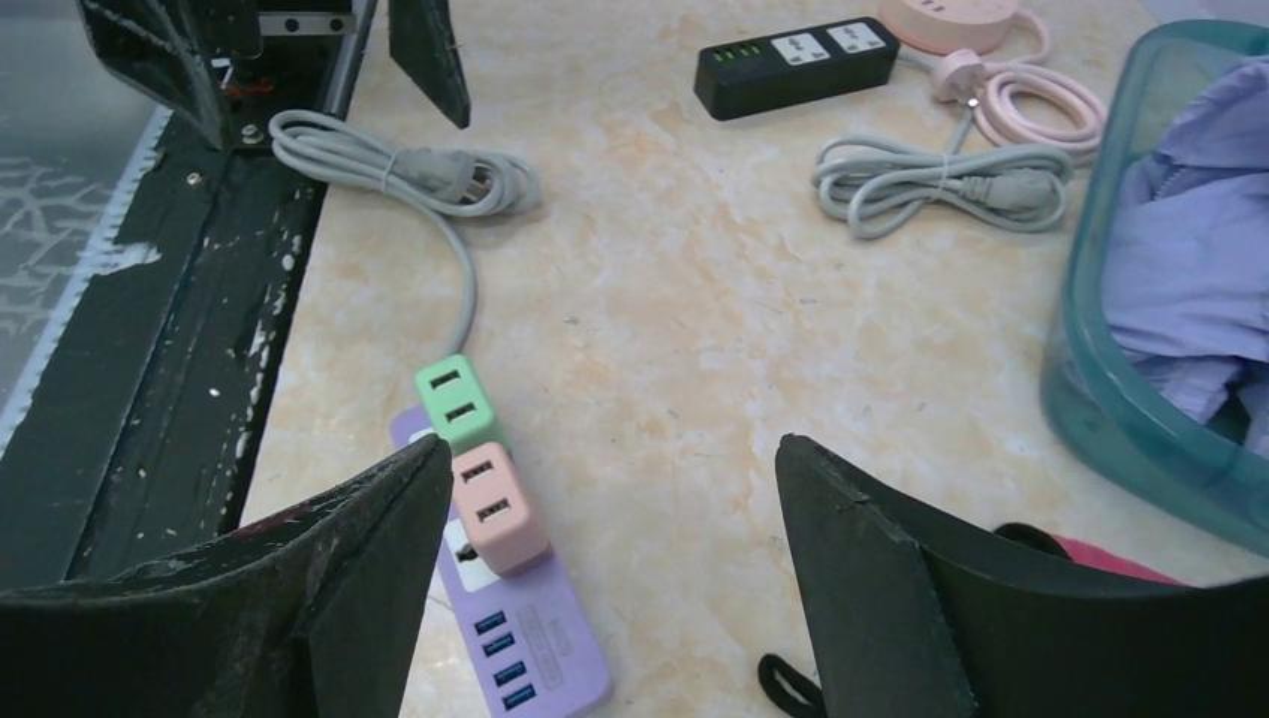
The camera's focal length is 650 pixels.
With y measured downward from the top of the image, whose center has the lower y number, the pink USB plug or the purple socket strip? The pink USB plug.
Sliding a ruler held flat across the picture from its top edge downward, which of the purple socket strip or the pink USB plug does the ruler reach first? The pink USB plug.
